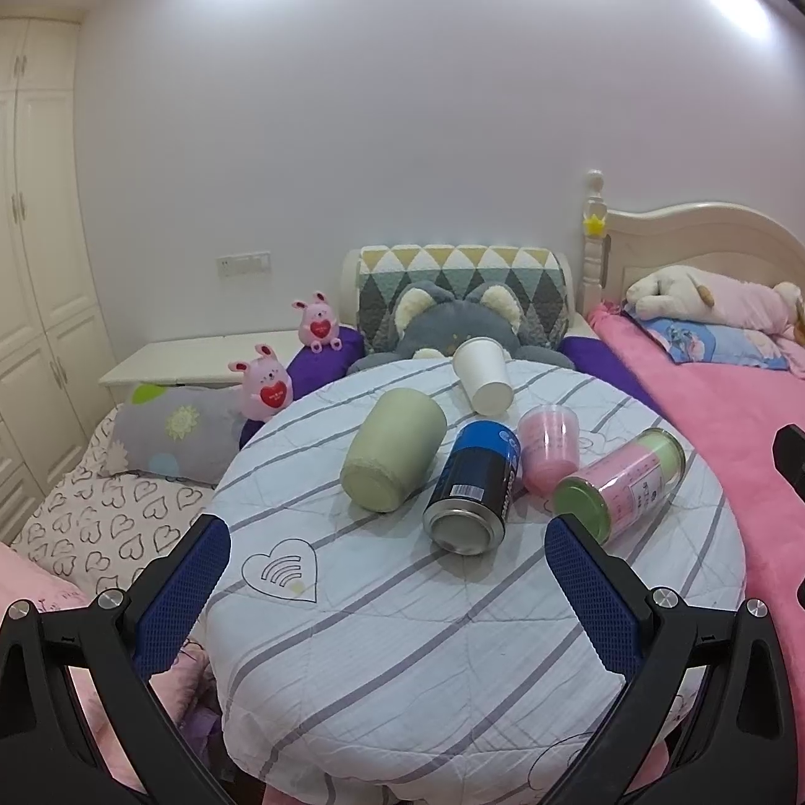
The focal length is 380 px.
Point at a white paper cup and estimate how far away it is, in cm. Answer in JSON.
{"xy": [483, 375], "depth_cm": 43.4}
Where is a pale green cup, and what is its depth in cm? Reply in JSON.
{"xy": [393, 456], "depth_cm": 31.1}
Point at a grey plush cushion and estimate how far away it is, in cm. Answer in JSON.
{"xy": [459, 316], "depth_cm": 98.8}
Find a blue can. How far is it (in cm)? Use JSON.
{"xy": [475, 486], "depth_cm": 26.7}
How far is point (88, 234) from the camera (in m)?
1.29
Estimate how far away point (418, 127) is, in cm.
97.7
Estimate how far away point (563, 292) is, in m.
1.04
